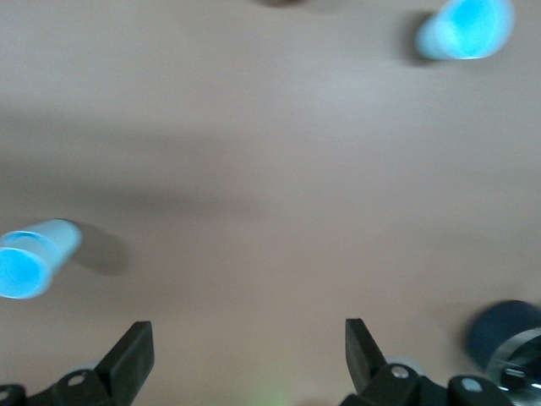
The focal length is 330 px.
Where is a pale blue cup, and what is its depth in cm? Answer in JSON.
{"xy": [468, 29], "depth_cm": 43.8}
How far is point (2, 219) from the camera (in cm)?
52.9
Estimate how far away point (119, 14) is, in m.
0.46
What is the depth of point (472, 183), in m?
0.54
